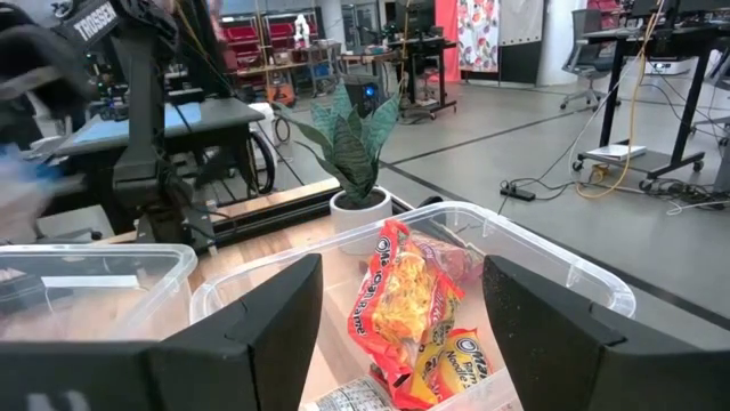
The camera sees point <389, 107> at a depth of 538mm.
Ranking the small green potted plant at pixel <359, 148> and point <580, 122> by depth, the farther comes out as point <580, 122>.
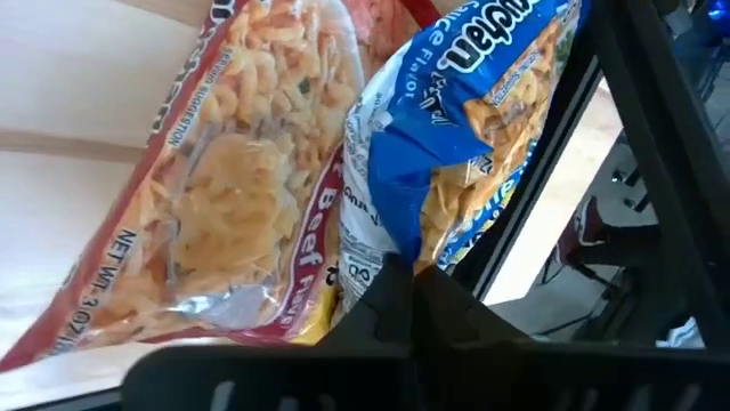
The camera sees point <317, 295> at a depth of 137mm.
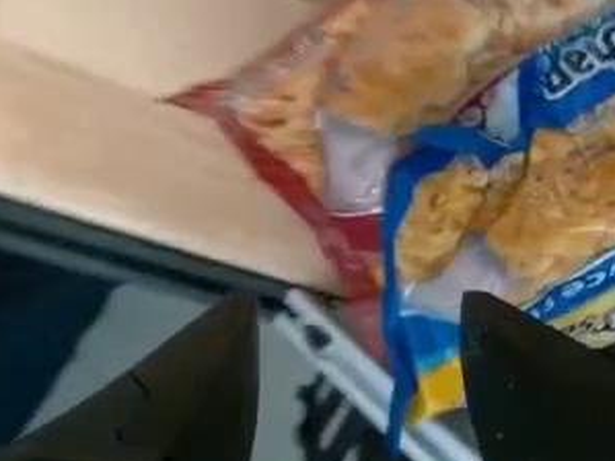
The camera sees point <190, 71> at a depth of 197mm.
